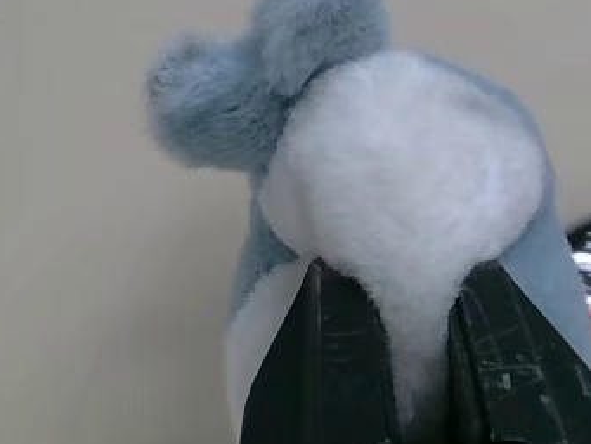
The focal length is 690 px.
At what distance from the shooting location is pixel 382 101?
83mm

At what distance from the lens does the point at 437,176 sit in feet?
0.257

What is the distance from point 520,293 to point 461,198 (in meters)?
0.013

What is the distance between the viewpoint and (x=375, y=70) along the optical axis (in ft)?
0.284

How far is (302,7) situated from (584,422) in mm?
59

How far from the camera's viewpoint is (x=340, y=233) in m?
0.079

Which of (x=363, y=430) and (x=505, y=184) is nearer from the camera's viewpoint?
(x=363, y=430)

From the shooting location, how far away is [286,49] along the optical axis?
9.0 cm

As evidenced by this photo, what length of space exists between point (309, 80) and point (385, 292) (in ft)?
0.107

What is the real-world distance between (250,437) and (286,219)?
0.032m

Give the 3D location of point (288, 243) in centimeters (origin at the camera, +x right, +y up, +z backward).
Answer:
(-0.1, -0.3, -9.0)

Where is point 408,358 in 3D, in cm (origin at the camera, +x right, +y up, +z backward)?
(1.2, -1.5, -7.4)

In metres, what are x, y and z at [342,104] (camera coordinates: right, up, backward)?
(0.006, 0.015, -0.084)

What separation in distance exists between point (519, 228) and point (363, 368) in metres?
0.032

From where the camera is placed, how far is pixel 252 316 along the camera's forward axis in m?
0.099

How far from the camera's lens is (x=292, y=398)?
0.212ft

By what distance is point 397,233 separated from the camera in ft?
0.252

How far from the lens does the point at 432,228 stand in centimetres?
7.7
